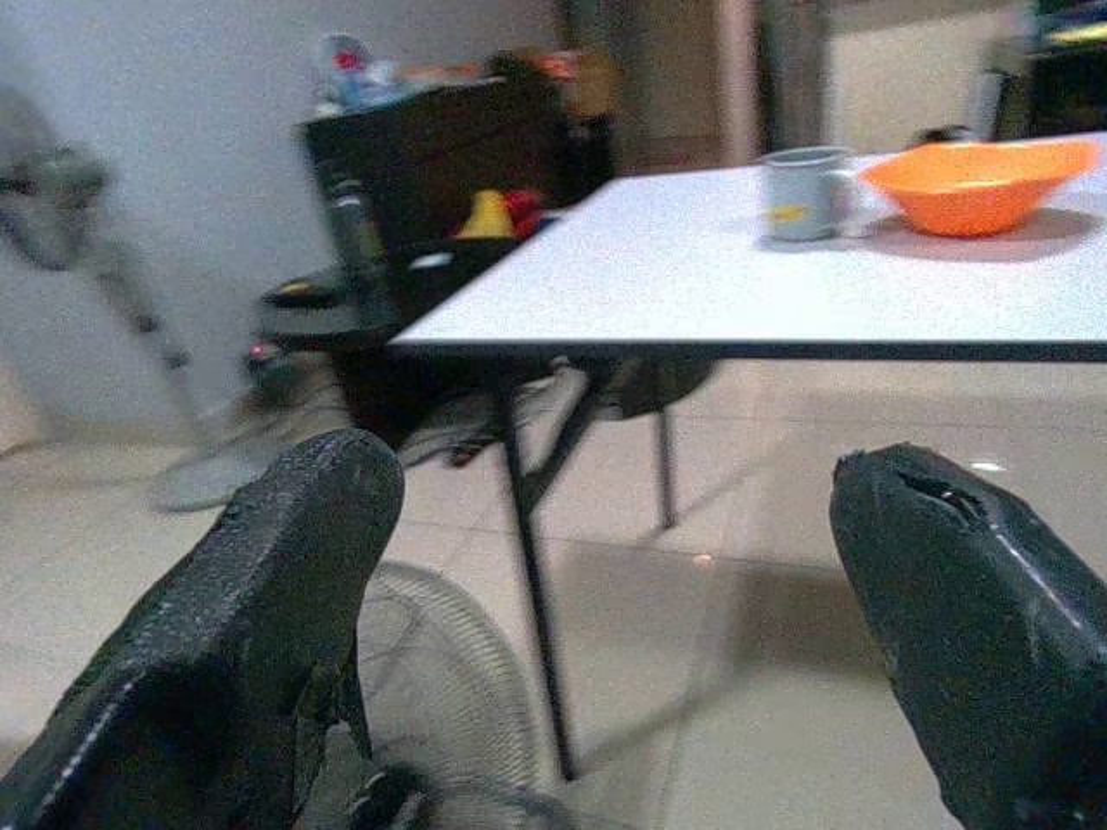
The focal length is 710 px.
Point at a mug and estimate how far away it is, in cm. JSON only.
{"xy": [808, 180], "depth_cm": 64.5}
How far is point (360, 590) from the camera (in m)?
0.082
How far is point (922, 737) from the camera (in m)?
0.075
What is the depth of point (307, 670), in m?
0.067
